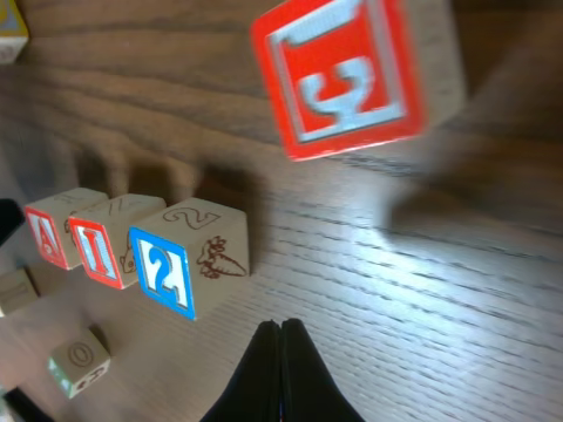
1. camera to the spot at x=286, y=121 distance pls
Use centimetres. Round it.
Approximately 8 centimetres.
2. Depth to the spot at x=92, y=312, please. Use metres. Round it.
The spot at x=92, y=312 sits about 0.26 metres away.
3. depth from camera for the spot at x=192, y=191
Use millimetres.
151 millimetres from the camera.
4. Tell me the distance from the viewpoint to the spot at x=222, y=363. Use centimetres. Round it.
I'd estimate 19 centimetres.
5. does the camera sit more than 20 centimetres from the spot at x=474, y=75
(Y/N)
N
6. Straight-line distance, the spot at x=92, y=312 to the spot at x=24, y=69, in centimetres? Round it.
They're about 16 centimetres apart.
